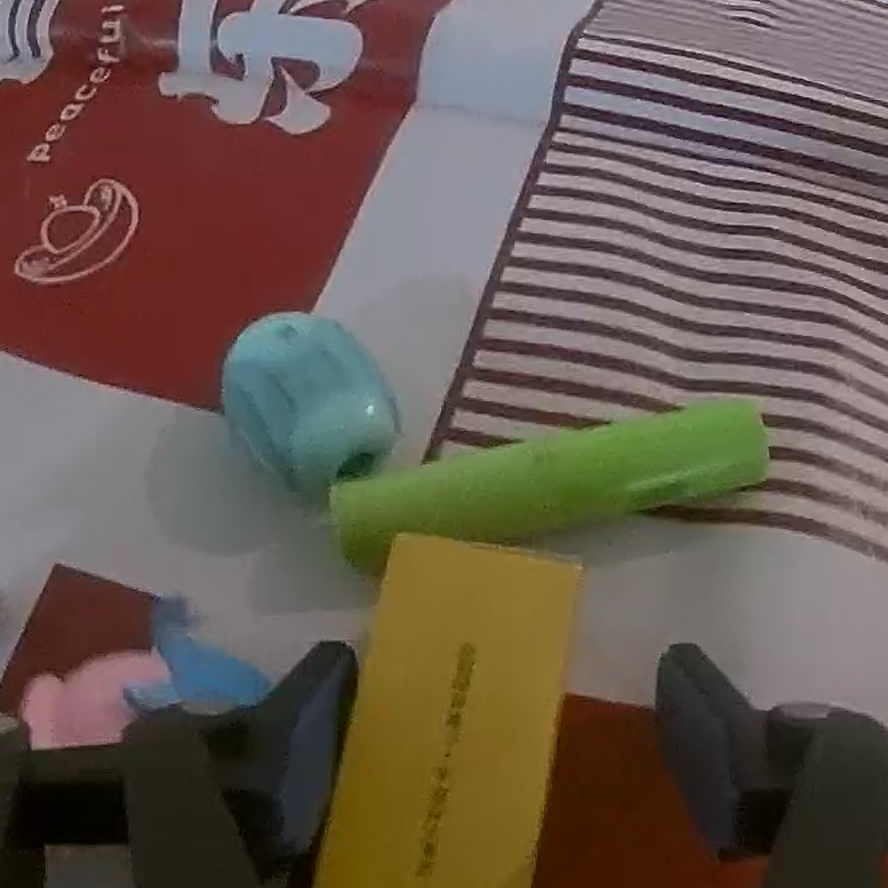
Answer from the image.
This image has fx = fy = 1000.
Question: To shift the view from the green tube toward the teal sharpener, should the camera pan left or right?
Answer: left

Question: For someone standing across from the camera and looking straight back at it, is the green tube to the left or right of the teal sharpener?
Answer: left

